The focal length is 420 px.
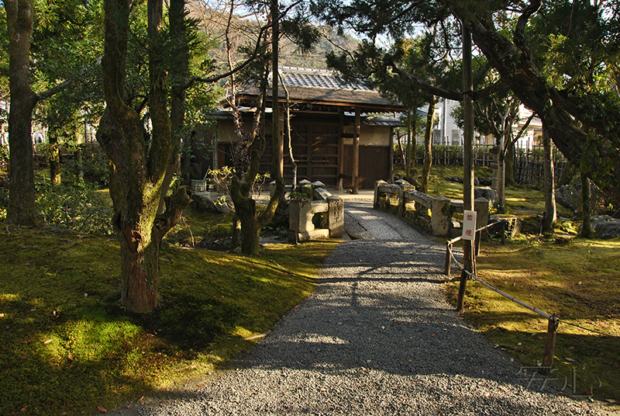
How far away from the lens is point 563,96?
5750 mm

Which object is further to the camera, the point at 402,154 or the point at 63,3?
the point at 402,154

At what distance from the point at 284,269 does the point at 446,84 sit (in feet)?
27.0

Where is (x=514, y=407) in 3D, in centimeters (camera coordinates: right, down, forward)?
(179, 175, 372)

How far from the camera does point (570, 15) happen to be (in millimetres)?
7242

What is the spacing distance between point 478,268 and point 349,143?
12.2 m

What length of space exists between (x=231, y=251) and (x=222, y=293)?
328 cm

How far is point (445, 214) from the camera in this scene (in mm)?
11398

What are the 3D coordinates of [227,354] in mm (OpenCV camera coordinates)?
(-870, 1540, 4465)

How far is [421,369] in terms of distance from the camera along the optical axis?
14.5 feet

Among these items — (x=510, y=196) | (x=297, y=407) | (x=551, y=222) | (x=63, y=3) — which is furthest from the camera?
(x=510, y=196)

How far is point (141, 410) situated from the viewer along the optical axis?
3395 mm

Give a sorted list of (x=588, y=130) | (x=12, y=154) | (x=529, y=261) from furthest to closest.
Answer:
(x=529, y=261) > (x=12, y=154) > (x=588, y=130)

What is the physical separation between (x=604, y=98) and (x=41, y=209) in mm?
9389

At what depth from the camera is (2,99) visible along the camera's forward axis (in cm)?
1555

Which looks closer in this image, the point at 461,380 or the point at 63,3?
the point at 461,380

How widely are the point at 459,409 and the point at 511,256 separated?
6785 millimetres

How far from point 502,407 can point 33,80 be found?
41.3 feet

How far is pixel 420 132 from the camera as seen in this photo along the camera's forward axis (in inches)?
1160

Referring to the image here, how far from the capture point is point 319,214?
11453 millimetres

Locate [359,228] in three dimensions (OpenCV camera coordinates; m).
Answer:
(1.40, 0.58, 12.04)

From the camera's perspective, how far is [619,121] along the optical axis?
209 inches

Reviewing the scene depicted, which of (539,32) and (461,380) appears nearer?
(461,380)
